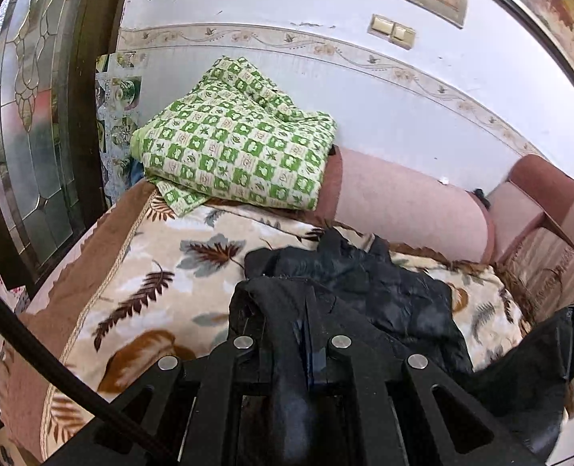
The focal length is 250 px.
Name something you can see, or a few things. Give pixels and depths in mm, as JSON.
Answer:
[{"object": "folded green-and-white checked cloth", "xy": [234, 151], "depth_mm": 550}, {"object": "leaf-patterned blanket", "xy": [150, 283], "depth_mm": 430}, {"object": "pink backrest", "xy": [407, 199], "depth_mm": 695}, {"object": "black puffer jacket", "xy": [379, 291], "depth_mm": 457}]

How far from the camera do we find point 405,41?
60.9cm

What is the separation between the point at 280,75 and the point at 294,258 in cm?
65.8

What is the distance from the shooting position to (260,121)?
593mm

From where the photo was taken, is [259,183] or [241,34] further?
[241,34]

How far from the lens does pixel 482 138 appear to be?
75.6 centimetres

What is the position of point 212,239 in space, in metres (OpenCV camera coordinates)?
(-0.179, 0.016, 0.571)

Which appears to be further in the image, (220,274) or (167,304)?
(220,274)

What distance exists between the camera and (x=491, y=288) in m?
0.652

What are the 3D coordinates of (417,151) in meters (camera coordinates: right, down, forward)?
(0.513, -0.323, 0.839)

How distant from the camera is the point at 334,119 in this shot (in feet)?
2.657

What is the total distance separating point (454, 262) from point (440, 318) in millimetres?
404

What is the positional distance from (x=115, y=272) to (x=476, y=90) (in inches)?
52.30

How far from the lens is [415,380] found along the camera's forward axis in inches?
2.39

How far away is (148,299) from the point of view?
0.397m

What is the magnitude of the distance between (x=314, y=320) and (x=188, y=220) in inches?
22.41

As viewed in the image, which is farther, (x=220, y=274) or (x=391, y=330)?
(x=220, y=274)

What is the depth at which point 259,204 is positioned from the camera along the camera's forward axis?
2.046ft
